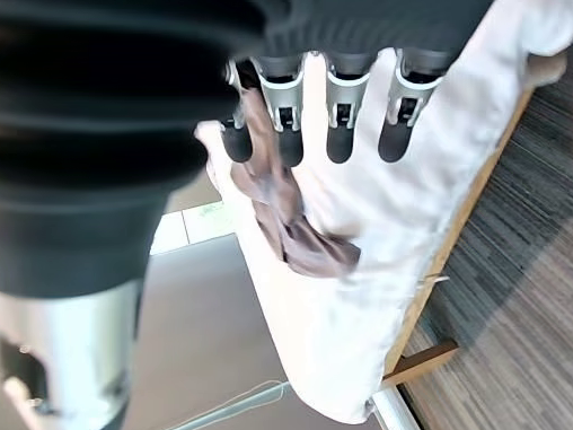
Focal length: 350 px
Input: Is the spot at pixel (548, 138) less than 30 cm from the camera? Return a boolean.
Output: false
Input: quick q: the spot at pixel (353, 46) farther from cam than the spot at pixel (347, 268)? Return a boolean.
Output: false
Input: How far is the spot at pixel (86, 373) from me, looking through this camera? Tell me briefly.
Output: The camera is 8.4 cm from the spot at pixel (86, 373).
